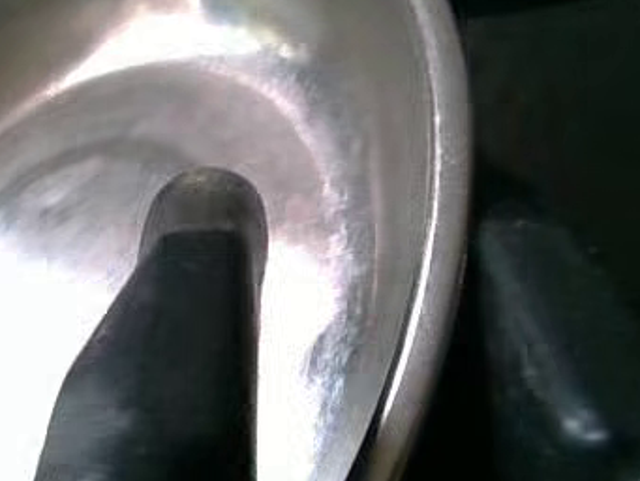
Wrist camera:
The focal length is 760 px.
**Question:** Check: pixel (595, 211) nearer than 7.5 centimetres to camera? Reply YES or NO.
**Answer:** NO

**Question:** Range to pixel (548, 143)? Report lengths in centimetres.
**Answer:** 12.5

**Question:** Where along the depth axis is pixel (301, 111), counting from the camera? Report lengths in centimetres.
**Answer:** 14.3

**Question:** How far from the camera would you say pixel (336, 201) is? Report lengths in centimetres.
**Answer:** 13.0

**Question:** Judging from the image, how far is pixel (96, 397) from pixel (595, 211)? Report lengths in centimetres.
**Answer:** 8.3

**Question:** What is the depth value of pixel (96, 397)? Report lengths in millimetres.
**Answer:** 61

